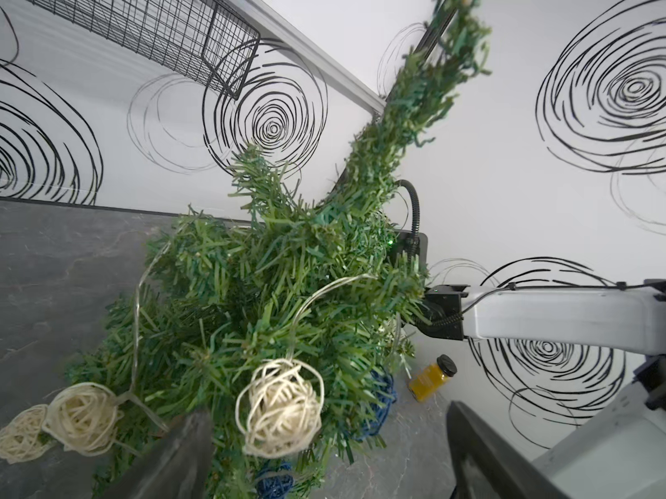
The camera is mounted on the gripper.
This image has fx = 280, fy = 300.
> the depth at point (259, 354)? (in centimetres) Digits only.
12.3
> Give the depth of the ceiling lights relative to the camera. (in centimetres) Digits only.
Not in frame.
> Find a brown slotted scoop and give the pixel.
Not in this picture.
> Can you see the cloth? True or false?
False.
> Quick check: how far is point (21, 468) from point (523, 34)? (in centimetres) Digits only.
103.8
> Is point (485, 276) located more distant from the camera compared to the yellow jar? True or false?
True.
